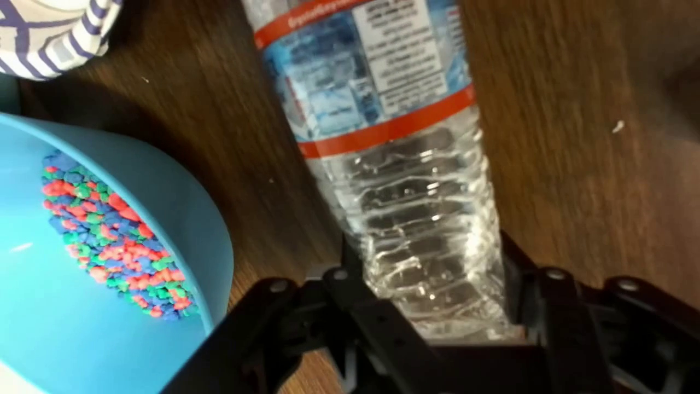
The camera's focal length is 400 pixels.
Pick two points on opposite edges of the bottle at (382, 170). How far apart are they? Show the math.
True size ≈ 5.4 cm
Edge pixels: (316, 183), (484, 150)
Size in the image = √((484 - 316)² + (183 - 150)²) = 171 px
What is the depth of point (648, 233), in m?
0.162
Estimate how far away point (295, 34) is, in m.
0.108
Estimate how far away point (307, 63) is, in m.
0.111
